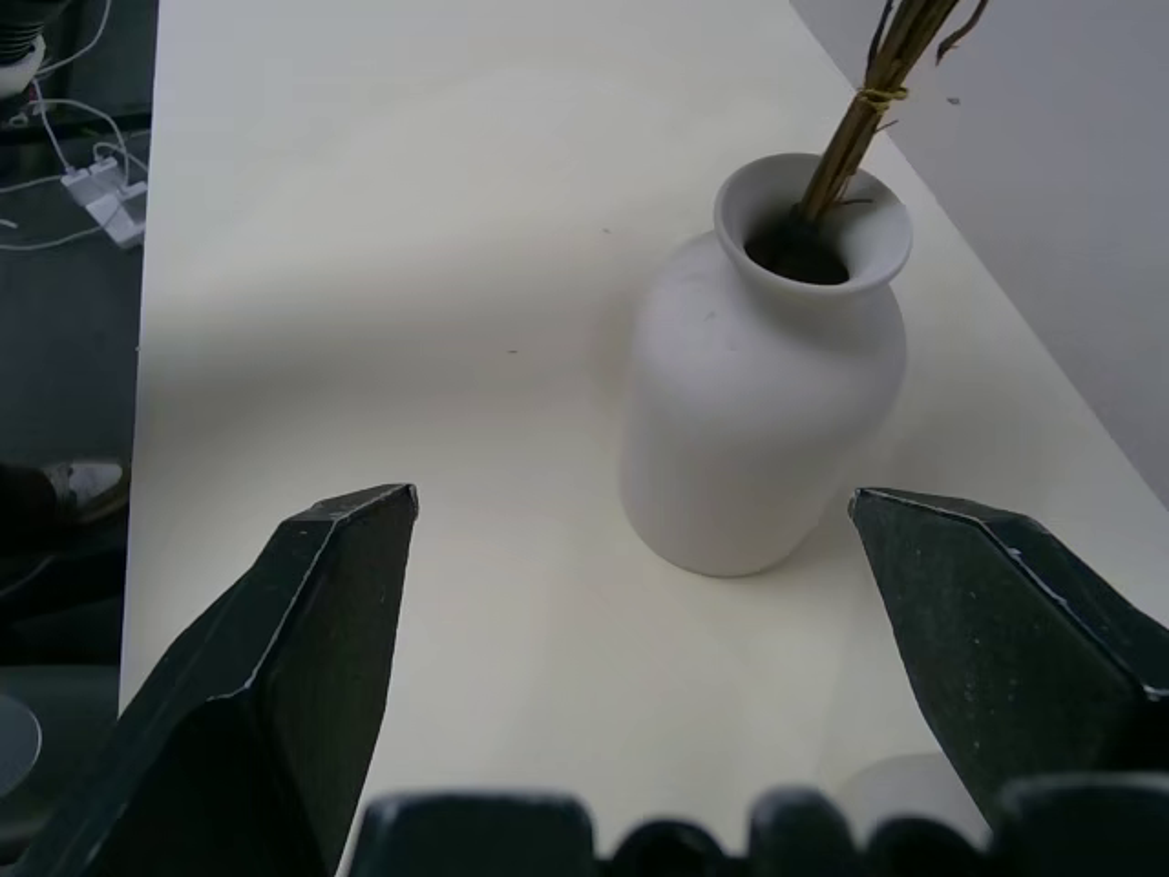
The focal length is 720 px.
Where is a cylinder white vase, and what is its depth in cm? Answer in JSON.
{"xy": [764, 375], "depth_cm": 18.8}
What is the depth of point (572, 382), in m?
0.32
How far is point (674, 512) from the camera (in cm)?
24.9
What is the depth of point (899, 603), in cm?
9.1
